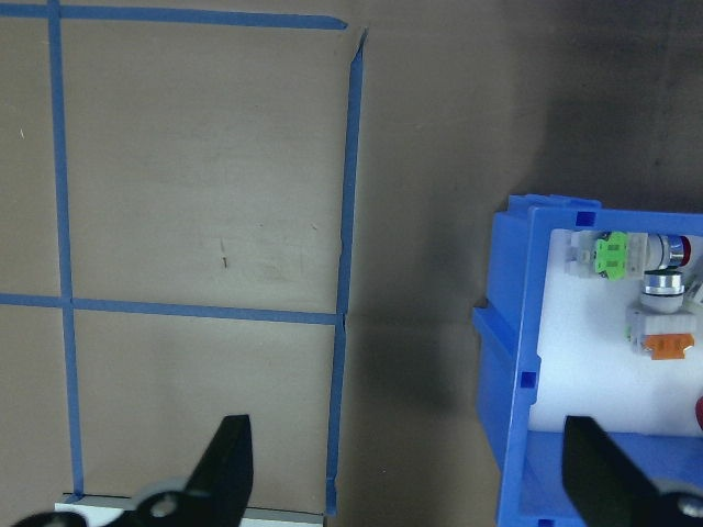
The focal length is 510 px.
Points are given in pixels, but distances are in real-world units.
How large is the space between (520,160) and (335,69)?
165 mm

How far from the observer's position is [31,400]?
1.530 ft

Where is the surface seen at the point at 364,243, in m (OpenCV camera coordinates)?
(0.007, -0.018, 0.428)

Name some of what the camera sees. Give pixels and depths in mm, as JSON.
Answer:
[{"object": "button box", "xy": [512, 372], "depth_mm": 322}]

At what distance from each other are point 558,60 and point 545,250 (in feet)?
0.601

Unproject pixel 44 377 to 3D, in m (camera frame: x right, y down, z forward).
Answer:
(-0.284, 0.103, 0.462)

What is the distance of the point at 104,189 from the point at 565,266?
389 millimetres

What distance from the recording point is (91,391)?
0.463 m

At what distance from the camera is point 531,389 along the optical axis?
0.312m

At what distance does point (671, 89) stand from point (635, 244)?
0.132 meters

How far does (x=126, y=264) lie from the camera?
1.441 feet

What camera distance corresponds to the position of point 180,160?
421mm

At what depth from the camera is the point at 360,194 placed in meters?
0.420

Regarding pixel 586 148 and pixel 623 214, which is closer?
pixel 623 214

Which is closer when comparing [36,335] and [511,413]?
[511,413]

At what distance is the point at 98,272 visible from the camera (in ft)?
1.448

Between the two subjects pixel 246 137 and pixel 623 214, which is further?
pixel 246 137

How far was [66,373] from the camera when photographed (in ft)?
1.510
